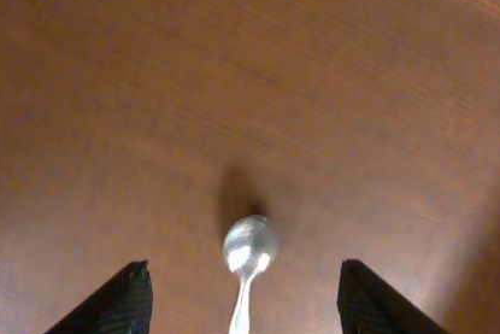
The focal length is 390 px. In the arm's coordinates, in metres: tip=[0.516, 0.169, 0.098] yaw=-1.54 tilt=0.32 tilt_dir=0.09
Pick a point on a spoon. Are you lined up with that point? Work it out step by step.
Spoon: pixel (251, 244)
Where the gripper would land: (250, 180)
Gap right in the image ≈ 0.001 m
Gap up in the image ≈ -0.030 m
Image right, in the arm's axes = (cos(yaw), sin(yaw)) = (cos(-1.54), sin(-1.54)) = (0.031, -1.000)
Image up, in the arm's axes = (-sin(yaw), cos(yaw)) = (1.000, 0.031)
Move = gap right · image right + gap up · image up = 0.001 · (0.031, -1.000) + (-0.030) · (1.000, 0.031) = (-0.030, -0.002) m
Goal = tip + move = (0.516, 0.169) + (-0.030, -0.002) = (0.486, 0.167) m
Length of the move = √((-0.030)² + (-0.002)²) = 0.030 m
Lined up (within 0.02 m)? 0.030 ≥ 0.02, so no
